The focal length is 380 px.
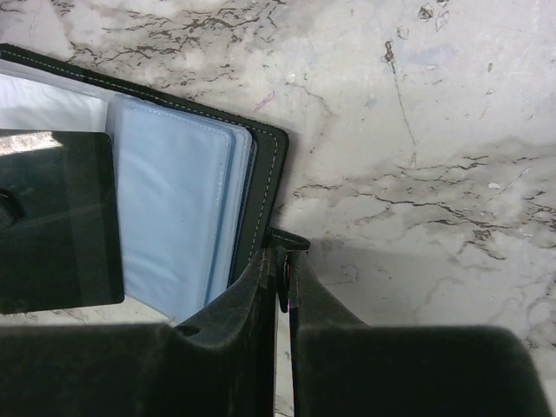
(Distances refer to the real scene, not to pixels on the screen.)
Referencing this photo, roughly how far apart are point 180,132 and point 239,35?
0.146 ft

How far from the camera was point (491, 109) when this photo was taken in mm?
120

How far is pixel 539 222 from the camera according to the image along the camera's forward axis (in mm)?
123

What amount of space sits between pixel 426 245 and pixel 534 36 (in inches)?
3.01

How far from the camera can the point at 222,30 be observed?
0.149 m

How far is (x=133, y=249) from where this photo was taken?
0.179 meters

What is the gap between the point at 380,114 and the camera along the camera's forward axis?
13.4 centimetres

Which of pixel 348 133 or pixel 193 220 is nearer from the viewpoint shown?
pixel 348 133

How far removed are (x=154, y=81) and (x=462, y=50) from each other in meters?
0.123

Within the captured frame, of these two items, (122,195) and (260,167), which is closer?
(260,167)

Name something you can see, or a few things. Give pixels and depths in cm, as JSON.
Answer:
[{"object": "dark credit card", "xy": [41, 218], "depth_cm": 17.0}]

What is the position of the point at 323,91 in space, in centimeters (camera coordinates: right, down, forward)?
(1.7, -4.4, 14.0)

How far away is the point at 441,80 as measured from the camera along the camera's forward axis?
4.88 inches

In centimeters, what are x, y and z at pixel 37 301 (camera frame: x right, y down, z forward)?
(-11.2, 4.3, 18.0)

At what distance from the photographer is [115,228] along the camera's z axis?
17.8 centimetres

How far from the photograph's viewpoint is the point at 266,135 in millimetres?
147

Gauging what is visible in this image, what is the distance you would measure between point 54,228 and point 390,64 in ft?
0.513

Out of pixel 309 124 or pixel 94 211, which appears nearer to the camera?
pixel 309 124
